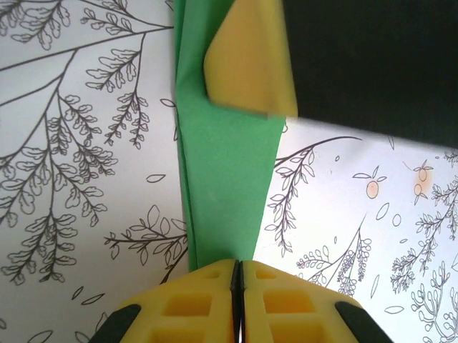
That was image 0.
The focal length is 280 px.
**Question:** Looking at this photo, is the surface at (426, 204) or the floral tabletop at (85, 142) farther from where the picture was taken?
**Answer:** The surface at (426, 204)

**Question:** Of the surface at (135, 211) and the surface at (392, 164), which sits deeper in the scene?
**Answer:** The surface at (392, 164)

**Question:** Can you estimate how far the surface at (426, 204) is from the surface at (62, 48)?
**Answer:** 172 millimeters

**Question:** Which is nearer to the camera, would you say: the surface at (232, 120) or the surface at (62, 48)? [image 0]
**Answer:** The surface at (62, 48)

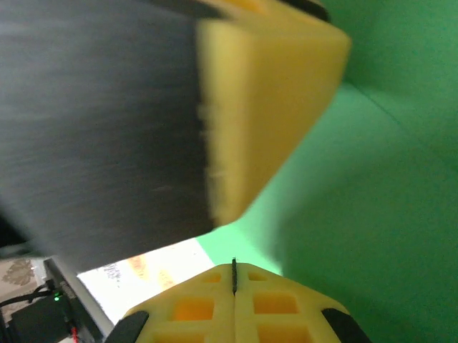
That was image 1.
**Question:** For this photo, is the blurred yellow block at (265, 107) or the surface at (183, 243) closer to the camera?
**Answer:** The blurred yellow block at (265, 107)

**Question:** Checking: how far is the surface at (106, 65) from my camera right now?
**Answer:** 27 millimeters

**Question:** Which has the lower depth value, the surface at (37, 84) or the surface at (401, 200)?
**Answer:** The surface at (37, 84)

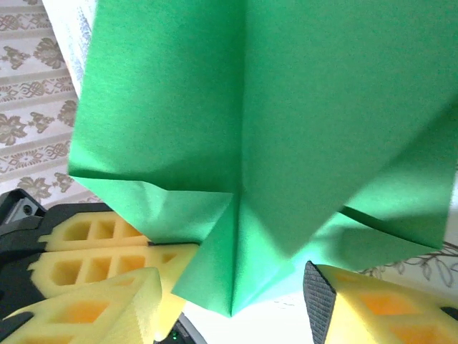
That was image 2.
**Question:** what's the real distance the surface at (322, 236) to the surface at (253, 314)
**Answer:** 117 millimeters

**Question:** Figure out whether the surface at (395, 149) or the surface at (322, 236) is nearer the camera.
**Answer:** The surface at (395, 149)

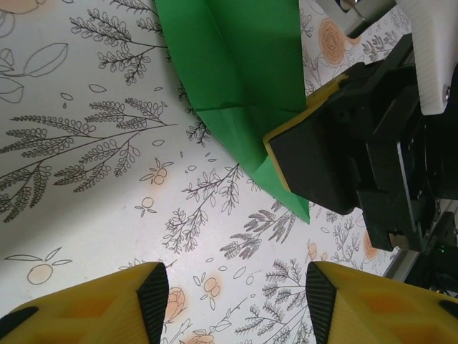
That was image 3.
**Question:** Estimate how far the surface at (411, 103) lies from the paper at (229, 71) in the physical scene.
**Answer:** 97 millimeters

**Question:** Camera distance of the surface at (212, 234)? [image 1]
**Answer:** 121 millimeters

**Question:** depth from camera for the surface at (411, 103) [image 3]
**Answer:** 95 millimeters

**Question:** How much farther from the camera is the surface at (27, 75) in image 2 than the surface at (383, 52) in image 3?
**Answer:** 304 millimeters

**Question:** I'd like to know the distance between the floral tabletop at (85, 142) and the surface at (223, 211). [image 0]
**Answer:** 46 millimeters

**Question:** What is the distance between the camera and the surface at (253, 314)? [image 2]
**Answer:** 181 millimeters

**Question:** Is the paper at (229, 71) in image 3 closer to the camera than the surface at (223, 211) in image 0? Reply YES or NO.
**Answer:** NO

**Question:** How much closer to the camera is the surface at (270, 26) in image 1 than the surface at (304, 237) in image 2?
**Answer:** 56 millimeters

